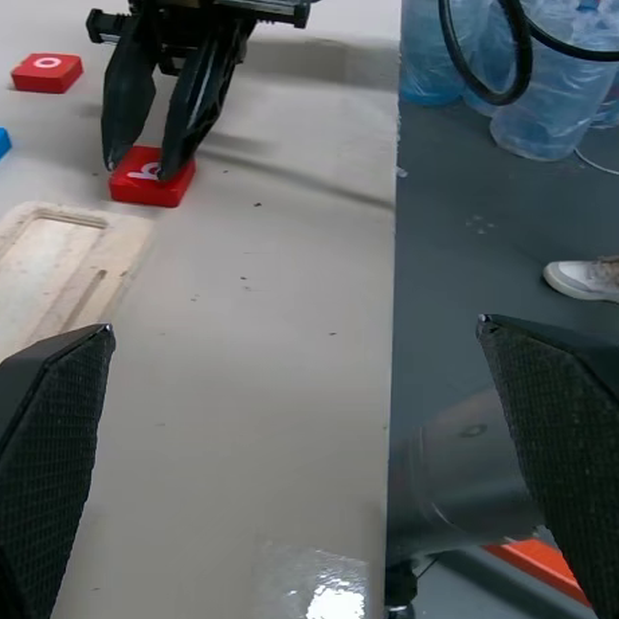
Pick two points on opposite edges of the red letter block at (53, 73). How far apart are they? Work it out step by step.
True size ≈ 3.6 cm
Endpoints: (12, 73), (81, 73)
Apparent size = 81 - 12 = 69 px
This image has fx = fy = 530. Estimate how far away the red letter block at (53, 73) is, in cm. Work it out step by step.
Depth = focal length · true size / apparent size = 530 · 3.6 / 69 = 27.7 cm
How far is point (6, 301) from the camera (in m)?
0.180
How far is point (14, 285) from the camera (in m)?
0.185
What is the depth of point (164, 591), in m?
0.120
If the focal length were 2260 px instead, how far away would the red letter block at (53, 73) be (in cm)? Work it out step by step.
Depth = focal length · true size / apparent size = 2260 · 3.6 / 69 = 117.9 cm
